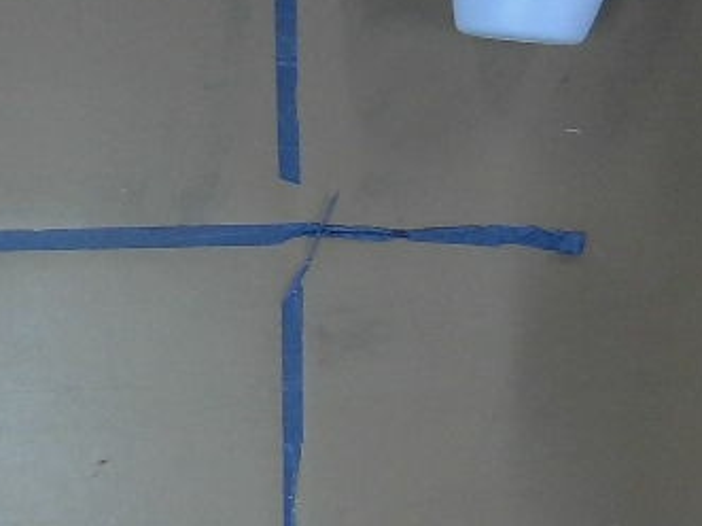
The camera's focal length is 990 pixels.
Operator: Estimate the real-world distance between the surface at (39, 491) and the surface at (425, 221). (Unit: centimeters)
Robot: 22.6 cm.
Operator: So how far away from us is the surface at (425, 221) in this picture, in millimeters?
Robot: 461 mm.
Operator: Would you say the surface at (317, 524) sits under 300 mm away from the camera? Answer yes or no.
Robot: No.
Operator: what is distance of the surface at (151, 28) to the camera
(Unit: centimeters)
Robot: 44.6 cm.
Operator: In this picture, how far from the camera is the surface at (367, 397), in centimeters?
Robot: 46.7 cm.
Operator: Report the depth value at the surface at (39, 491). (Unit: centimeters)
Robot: 46.4 cm.
